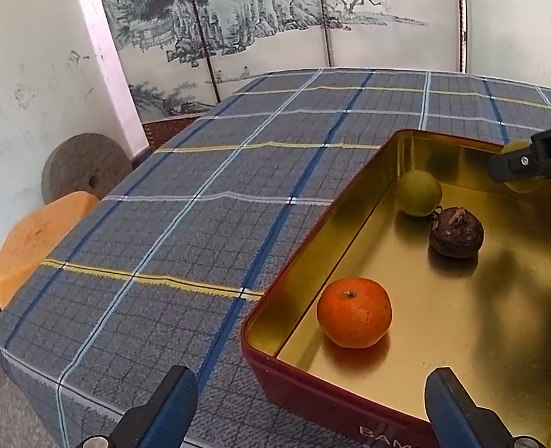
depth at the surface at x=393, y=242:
26 centimeters
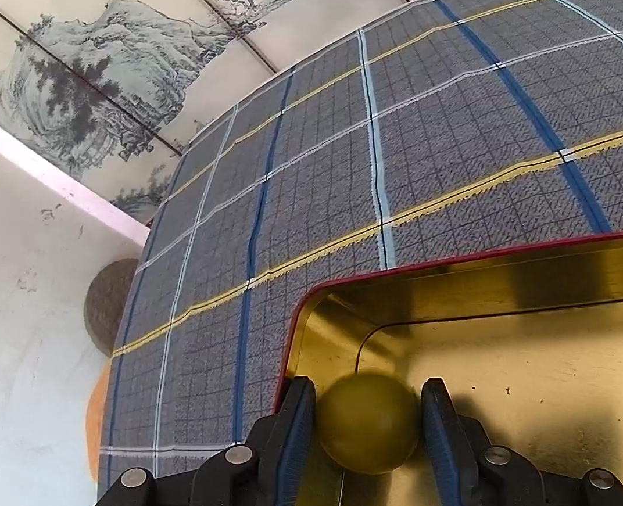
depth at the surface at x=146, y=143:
122 centimeters
